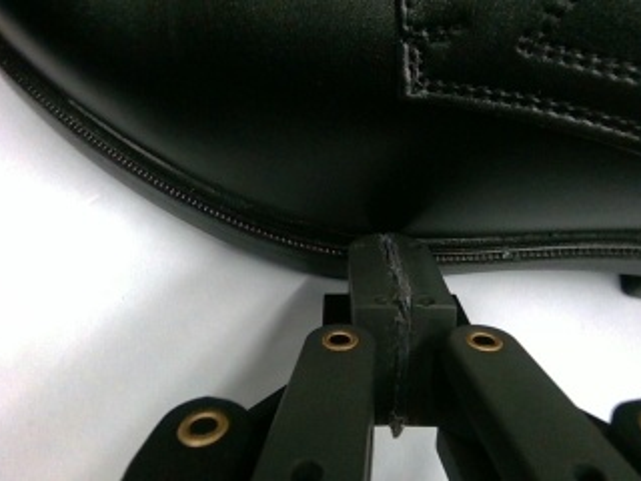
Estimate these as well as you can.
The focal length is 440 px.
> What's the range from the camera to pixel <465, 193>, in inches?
About 4.1 inches
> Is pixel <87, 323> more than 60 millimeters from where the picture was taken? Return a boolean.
True
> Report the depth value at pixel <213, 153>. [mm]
About 97 millimeters
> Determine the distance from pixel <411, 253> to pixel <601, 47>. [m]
About 0.050 meters
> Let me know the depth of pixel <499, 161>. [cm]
About 9.5 centimeters
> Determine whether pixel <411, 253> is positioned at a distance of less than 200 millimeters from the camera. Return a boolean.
True
